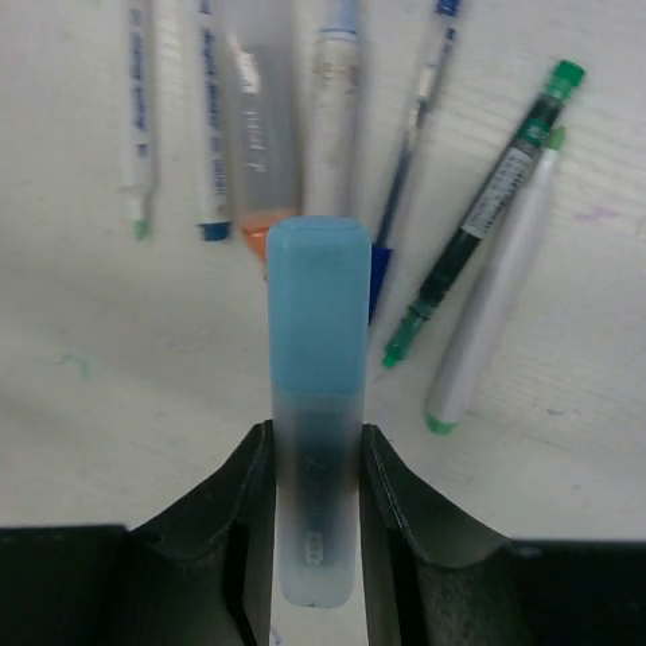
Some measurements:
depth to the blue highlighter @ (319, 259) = 11 cm
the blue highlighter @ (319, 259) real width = 2 cm
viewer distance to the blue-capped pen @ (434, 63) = 17 cm
